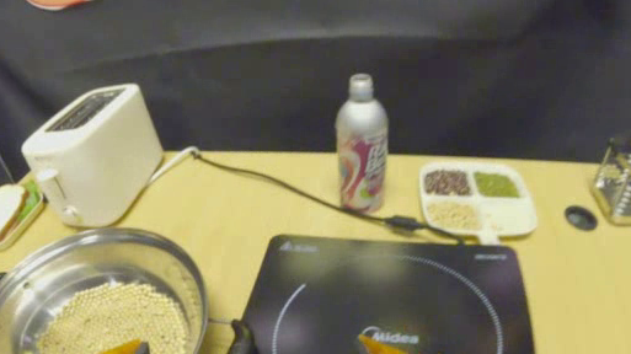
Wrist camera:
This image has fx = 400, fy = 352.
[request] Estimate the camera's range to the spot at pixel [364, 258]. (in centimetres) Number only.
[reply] 41
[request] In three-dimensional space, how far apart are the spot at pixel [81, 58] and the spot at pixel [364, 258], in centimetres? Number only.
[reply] 71
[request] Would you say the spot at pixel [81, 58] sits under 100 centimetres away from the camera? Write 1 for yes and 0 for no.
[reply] 1
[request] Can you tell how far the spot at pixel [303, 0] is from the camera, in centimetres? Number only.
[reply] 62
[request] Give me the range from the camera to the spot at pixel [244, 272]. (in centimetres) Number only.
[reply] 46
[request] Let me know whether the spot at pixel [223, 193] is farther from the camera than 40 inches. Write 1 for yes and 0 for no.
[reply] 0
